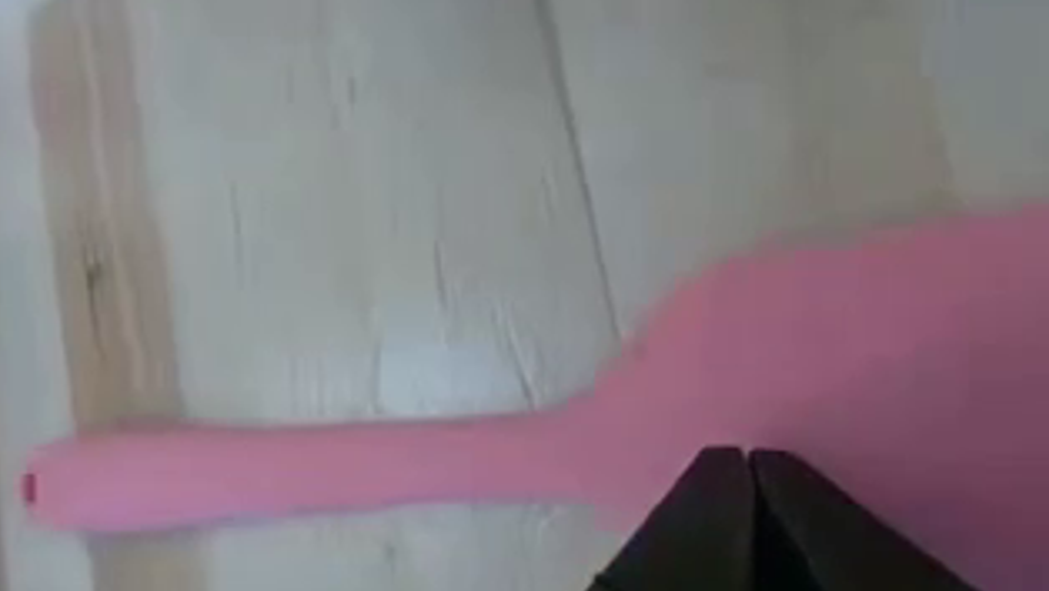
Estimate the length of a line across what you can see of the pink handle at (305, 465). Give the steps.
Physical span ≈ 1.2 cm
Opposite edges: (304, 428), (308, 512)
Apparent span = √((308 − 304)² + (512 − 428)²) = 84 px
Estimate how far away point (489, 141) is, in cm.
13.9
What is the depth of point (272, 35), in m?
0.17
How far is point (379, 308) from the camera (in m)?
0.15
